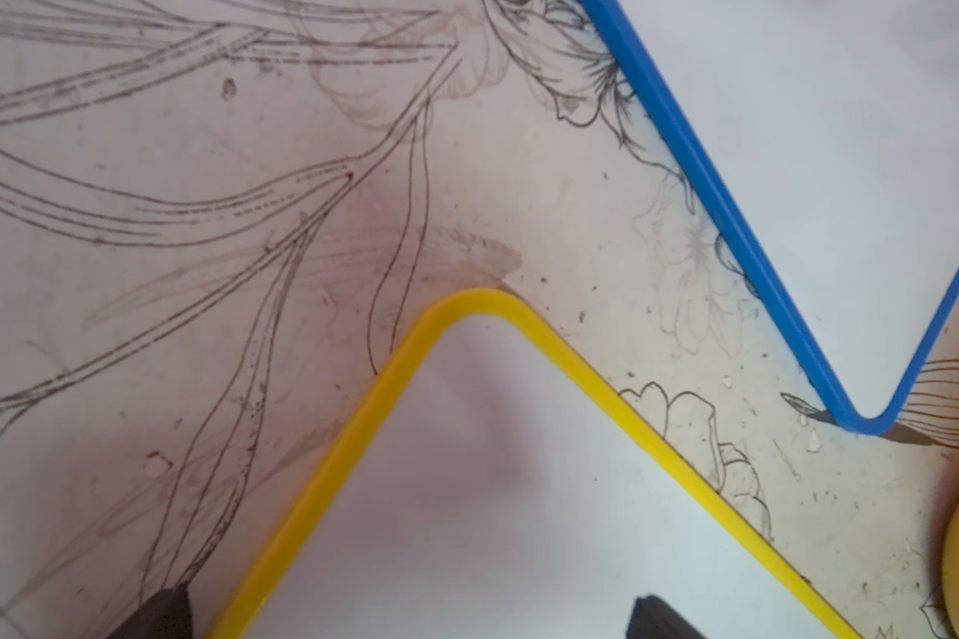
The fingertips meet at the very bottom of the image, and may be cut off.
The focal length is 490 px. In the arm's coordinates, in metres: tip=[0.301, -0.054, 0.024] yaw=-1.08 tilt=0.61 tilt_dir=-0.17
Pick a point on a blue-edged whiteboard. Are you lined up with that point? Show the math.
Blue-edged whiteboard: pixel (863, 49)
Where the gripper would land if lowered straight down: (385, 585)
Error right in the picture ~ 0.173 m
Error up in the picture ~ 0.144 m
Picture right, in the arm's axes = (cos(yaw), sin(yaw)) = (cos(-1.08), sin(-1.08)) = (0.471, -0.882)
Picture up, in the arm's axes = (-sin(yaw), cos(yaw)) = (0.882, 0.471)
Move = error right * picture right + error up * picture up = 0.173 * (0.471, -0.882) + 0.144 * (0.882, 0.471) = (0.208, -0.085) m
Target = tip + move = (0.301, -0.054) + (0.208, -0.085) = (0.509, -0.139) m
Distance to move = sqrt(0.208**2 + (-0.085)**2) = 0.225 m
Lined up (within 0.02 m)? 0.225 >= 0.02, so no
